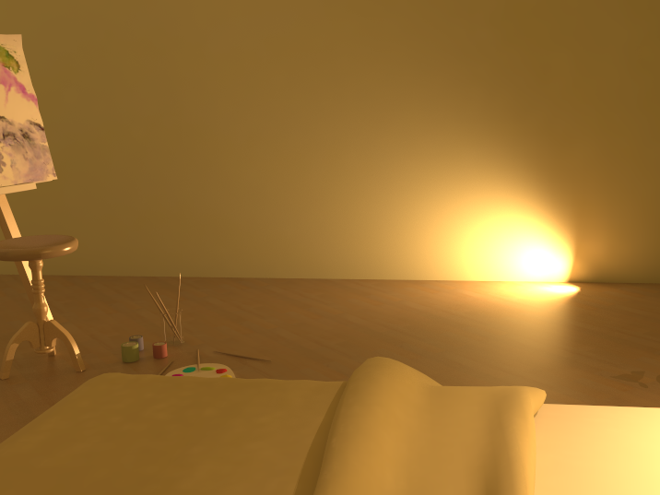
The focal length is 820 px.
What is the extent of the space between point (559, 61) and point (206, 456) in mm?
3487

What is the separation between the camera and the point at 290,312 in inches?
169

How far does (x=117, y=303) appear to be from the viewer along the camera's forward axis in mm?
4613

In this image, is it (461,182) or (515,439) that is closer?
(515,439)

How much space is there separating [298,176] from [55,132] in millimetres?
1567

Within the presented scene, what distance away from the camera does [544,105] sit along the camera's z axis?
453cm

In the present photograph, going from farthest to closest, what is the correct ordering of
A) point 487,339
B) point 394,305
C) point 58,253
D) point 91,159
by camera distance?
point 91,159 → point 394,305 → point 487,339 → point 58,253

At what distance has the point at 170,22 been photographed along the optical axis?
4.89 m

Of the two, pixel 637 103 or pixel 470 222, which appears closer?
pixel 637 103

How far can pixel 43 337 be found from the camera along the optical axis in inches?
140

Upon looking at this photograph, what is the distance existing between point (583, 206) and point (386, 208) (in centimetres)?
114

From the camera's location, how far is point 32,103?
4.05 meters

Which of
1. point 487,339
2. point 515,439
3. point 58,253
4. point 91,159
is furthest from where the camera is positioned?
point 91,159

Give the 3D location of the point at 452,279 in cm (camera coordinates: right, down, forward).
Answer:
(73, 19, 484)

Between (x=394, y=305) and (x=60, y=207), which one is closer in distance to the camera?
(x=394, y=305)

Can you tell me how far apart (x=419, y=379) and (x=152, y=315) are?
101 inches

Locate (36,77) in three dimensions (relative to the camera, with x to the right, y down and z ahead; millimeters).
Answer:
(-1808, -1049, 5142)

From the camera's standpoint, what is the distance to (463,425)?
179 cm

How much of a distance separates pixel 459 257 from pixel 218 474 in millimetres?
3356

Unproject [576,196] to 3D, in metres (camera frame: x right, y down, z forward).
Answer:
(1.41, -0.29, 4.59)

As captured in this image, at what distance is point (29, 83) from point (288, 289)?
1757mm

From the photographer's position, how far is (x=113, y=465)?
168cm

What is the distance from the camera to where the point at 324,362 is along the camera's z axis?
3.50m
